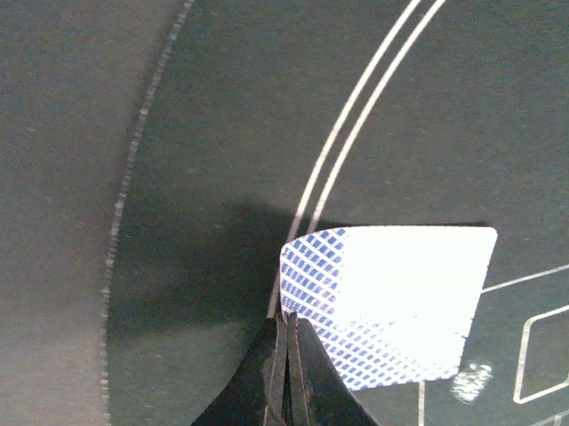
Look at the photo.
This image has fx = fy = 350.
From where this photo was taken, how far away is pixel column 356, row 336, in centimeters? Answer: 11.4cm.
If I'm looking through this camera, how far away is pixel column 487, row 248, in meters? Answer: 0.120m.
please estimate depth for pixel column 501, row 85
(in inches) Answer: 4.1in.
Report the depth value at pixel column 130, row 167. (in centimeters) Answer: 8.3cm.
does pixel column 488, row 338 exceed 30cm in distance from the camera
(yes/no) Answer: No.
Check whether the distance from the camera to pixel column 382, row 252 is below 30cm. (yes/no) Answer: Yes.
